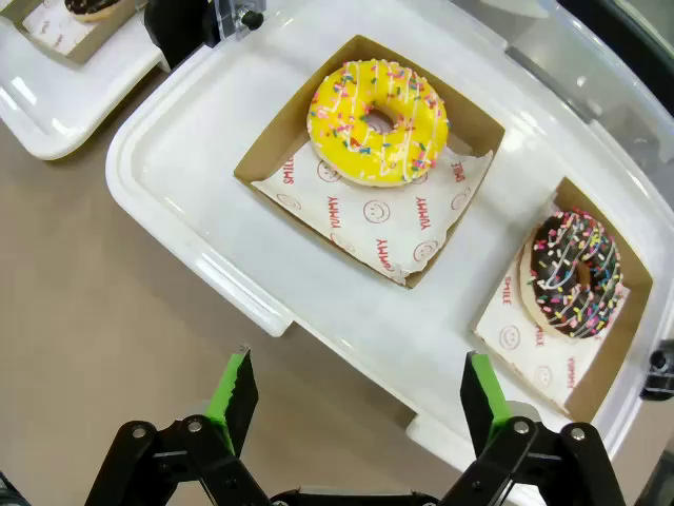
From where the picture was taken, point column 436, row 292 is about 25.1 cm away.
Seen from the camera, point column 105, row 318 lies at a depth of 23.3 cm.
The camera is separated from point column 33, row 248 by 23.3 cm.
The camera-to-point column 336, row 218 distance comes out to 25.0 cm.
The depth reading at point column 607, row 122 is 26.7 cm.
